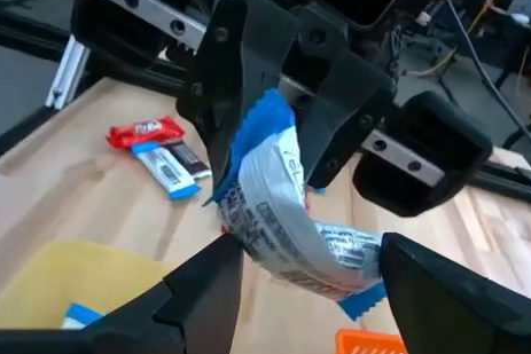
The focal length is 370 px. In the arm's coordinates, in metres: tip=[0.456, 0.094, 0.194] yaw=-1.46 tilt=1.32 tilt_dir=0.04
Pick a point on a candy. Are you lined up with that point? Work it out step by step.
Candy: at (283, 215)
Going straight down, the gripper lands at: (323, 254)
Error right in the picture ~ -0.016 m
Error up in the picture ~ -0.007 m (measured in the arm's xy plane; from this camera angle, the point appears above the landing spot)
Picture right, in the arm's axes = (cos(yaw), sin(yaw)) = (cos(-1.46), sin(-1.46)) = (0.111, -0.994)
Picture up, in the arm's axes = (-sin(yaw), cos(yaw)) = (0.994, 0.111)
Move = error right * picture right + error up * picture up = -0.016 * (0.111, -0.994) + (-0.007) * (0.994, 0.111) = (-0.009, 0.015) m
Target = tip + move = (0.456, 0.094) + (-0.009, 0.015) = (0.447, 0.109) m
Distance to move = sqrt((-0.009)**2 + 0.015**2) = 0.017 m
Lined up (within 0.02 m)? 0.017 < 0.02, so yes
